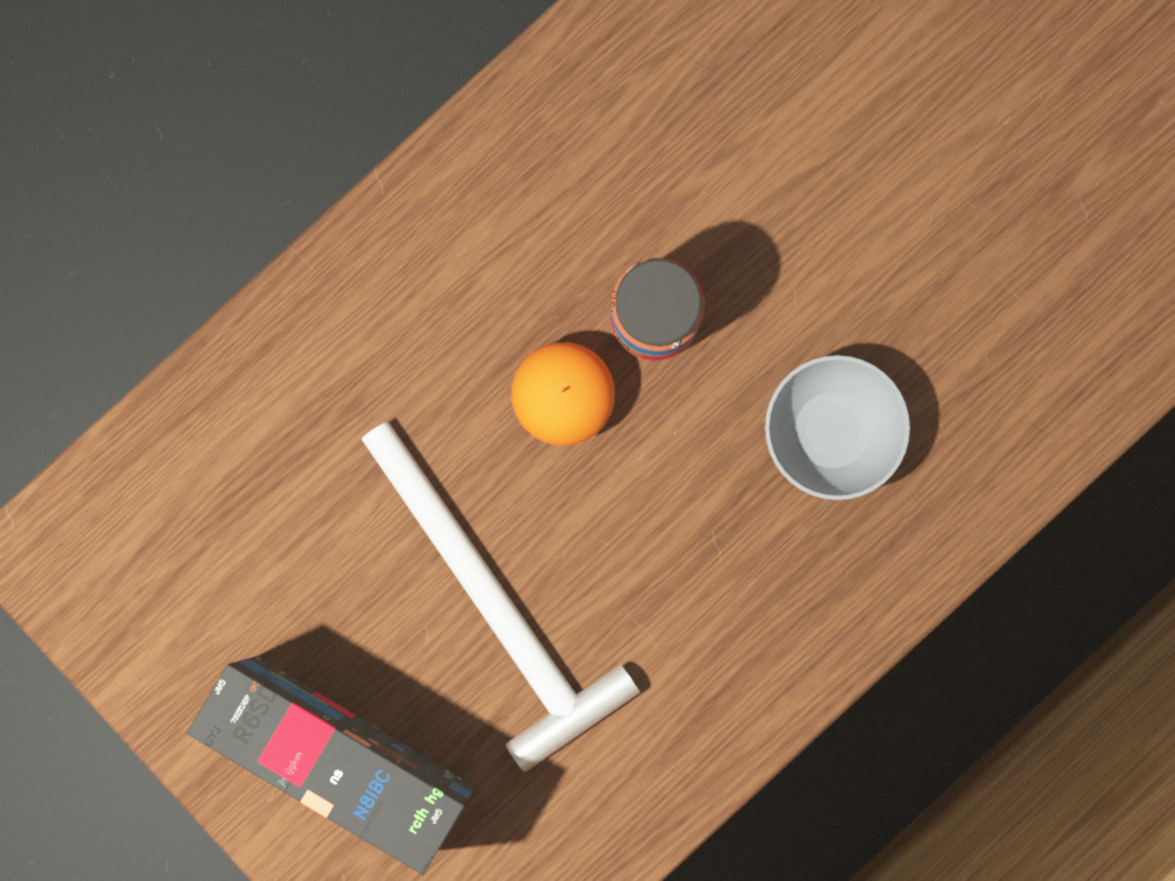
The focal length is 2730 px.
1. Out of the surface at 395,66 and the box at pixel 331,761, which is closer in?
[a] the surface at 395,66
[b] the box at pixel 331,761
[b]
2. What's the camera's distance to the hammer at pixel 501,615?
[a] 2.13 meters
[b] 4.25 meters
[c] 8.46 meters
[a]
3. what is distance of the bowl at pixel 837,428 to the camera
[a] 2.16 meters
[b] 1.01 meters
[a]
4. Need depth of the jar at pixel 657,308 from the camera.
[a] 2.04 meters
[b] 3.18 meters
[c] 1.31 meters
[a]
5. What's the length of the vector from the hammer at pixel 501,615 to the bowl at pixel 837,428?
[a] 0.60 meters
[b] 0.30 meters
[b]
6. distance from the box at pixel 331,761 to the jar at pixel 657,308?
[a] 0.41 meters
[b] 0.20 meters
[a]
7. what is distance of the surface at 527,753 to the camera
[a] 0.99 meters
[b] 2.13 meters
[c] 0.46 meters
[b]
